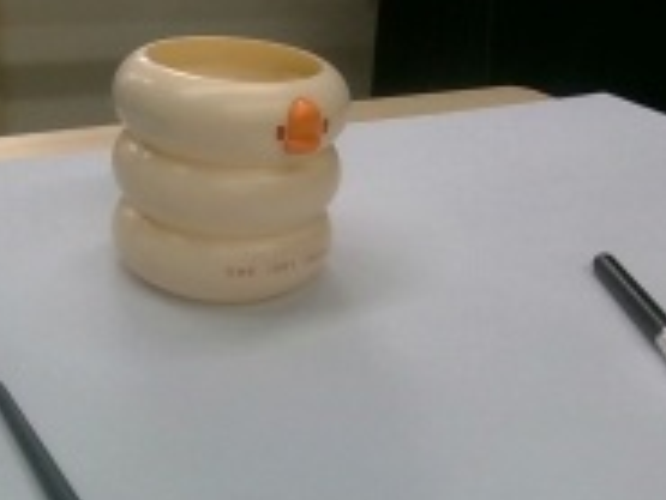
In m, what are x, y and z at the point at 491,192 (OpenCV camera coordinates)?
(0.098, -0.037, 0.496)

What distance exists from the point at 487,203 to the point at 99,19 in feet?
4.185

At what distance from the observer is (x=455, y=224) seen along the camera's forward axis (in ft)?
1.460

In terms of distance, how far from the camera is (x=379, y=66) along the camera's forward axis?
1.564 metres

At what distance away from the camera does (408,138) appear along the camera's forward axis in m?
0.571

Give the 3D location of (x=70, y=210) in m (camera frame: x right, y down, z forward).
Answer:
(-0.139, -0.021, 0.400)

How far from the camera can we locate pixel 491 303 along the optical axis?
370 mm

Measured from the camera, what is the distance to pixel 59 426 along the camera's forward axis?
0.259 meters

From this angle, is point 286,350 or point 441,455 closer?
point 441,455

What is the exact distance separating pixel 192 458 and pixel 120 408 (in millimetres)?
35

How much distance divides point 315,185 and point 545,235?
17.3 cm

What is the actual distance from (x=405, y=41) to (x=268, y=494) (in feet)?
4.620

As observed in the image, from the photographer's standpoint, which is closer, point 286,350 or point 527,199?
point 286,350

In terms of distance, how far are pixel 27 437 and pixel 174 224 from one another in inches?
4.24

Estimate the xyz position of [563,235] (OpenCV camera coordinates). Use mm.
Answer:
(129, -9, 449)

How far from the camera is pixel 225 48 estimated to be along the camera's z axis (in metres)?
0.365

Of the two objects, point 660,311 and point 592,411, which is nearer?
point 592,411

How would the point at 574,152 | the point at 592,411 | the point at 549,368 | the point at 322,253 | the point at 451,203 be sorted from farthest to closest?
1. the point at 574,152
2. the point at 451,203
3. the point at 322,253
4. the point at 549,368
5. the point at 592,411

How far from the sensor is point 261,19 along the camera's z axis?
5.837 feet

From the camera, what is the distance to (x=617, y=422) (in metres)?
0.303

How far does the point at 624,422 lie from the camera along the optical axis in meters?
0.304

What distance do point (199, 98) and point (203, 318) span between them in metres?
0.093

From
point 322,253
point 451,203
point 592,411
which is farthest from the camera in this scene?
point 451,203
